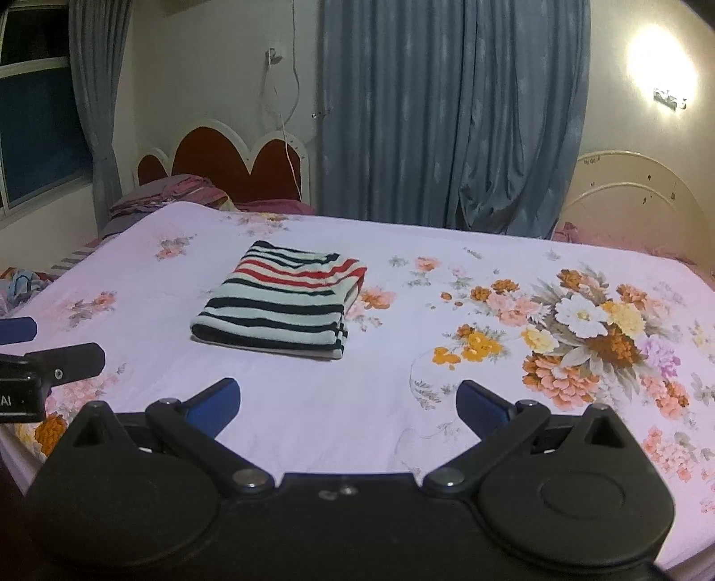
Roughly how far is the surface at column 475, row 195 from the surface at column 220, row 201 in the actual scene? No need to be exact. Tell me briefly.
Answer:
approx 1.4 metres
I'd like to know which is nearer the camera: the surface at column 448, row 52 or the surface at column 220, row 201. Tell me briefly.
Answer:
The surface at column 448, row 52, it seems.
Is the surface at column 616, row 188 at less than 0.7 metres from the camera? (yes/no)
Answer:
No.
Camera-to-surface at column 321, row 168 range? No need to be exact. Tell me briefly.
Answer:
Its depth is about 1.8 metres.
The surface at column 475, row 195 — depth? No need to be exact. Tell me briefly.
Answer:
Maybe 1.6 metres.
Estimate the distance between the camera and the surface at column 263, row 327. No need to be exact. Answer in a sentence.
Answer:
The camera is 0.4 metres from the surface at column 263, row 327.
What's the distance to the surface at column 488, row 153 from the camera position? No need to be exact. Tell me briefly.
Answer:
1.5 metres from the camera.
